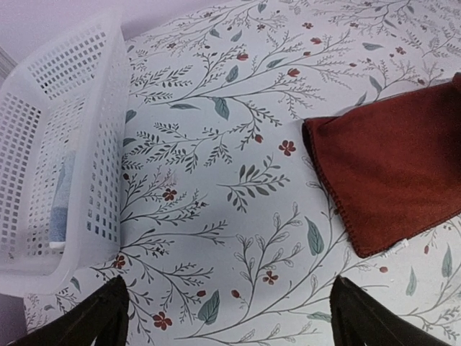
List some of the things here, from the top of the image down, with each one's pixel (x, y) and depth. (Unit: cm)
- white plastic basket: [78, 82], 34.3 cm
- reddish-brown cloth: [391, 168], 19.6 cm
- light blue cloth: [59, 209], 18.8 cm

